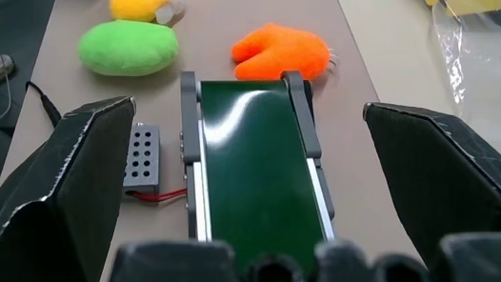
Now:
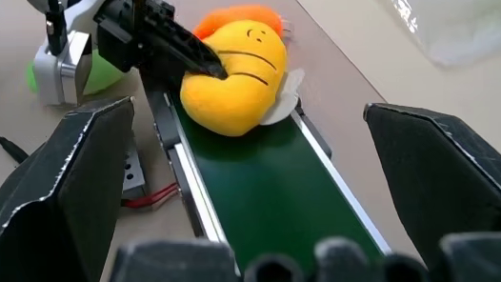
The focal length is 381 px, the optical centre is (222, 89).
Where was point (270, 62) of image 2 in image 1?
moved
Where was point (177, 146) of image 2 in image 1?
[196, 163]
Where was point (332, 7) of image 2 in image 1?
[385, 50]
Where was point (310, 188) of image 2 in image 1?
[304, 243]
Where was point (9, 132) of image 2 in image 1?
[50, 92]
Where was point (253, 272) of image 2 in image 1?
on the gripper
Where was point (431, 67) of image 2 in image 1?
hidden
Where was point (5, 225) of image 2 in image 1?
on the gripper
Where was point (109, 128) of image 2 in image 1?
on the gripper
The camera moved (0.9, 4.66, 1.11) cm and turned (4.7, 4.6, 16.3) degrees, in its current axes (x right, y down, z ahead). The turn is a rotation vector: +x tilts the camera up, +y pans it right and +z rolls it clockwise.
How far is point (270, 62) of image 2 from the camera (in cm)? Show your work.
Same point in image 1: it moved, so can't triangulate
Depth: about 27.5 cm
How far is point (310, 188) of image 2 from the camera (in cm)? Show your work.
Same point in image 1: (304, 243)
Lens distortion: small
With the camera's turn undone = (304, 243) rotated by (-4.7, -4.6, -16.3) degrees = (320, 251)
Shift in y = 251 - 188 = 63 px
Pixels from centre = 251 - 89 = 162 px
Depth = (focal length * move down - pixels from centre * move ahead) / shift = (381 * 4.66 - 162 * 1.11) / 63 = (1775.46 - 179.82) / 63 = 1595.64 / 63 = 25.3 cm
